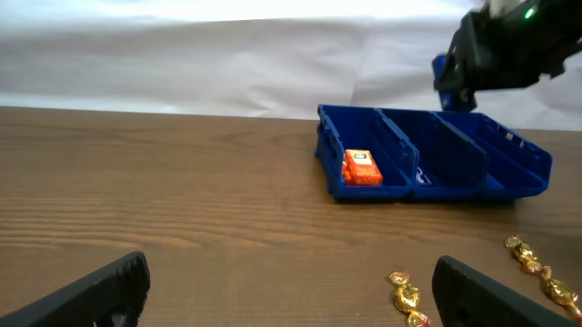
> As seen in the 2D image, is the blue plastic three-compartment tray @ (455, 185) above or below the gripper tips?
The blue plastic three-compartment tray @ (455, 185) appears above the gripper tips in the 2D image.
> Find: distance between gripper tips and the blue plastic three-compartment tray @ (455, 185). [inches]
It's 16.3 inches.
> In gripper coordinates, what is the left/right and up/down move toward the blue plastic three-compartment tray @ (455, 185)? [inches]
Move the gripper 9.0 inches right and 5.7 inches down.
